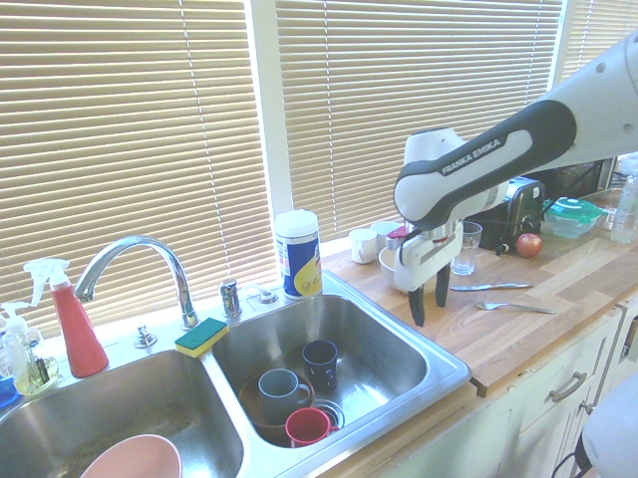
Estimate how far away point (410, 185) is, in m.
0.543
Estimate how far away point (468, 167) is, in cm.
47.3
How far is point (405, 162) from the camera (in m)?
0.670
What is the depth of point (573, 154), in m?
0.404
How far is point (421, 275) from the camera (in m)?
0.679
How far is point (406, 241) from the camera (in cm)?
65.3
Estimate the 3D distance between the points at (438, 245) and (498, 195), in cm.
16.4
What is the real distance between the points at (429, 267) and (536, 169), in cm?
29.5
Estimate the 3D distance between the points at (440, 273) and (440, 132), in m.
0.286
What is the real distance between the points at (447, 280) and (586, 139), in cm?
43.1
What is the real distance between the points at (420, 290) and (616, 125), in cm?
39.6
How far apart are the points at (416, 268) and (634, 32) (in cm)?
40.4
